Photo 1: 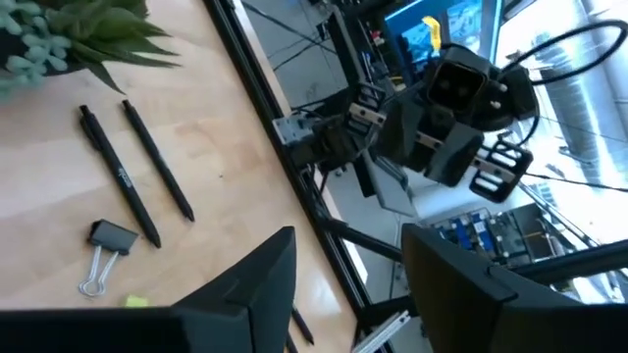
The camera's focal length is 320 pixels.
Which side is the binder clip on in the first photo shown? Left
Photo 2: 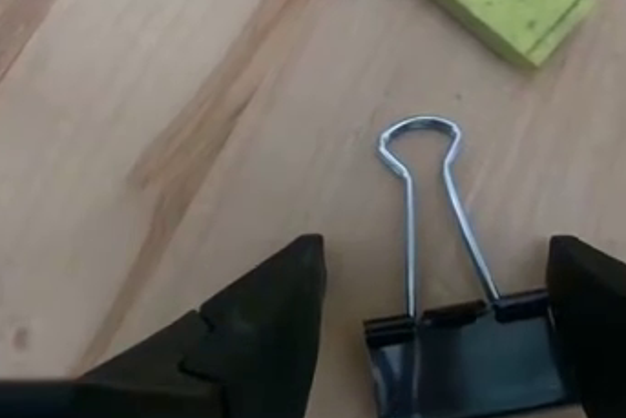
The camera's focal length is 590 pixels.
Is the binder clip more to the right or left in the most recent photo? Right
